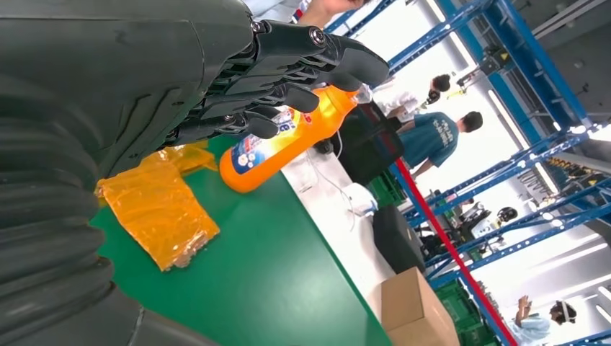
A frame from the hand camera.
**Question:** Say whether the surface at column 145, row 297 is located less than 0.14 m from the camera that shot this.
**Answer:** No.

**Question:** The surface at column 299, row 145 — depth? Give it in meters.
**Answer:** 0.513

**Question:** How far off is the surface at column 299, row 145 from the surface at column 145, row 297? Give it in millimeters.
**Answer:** 303

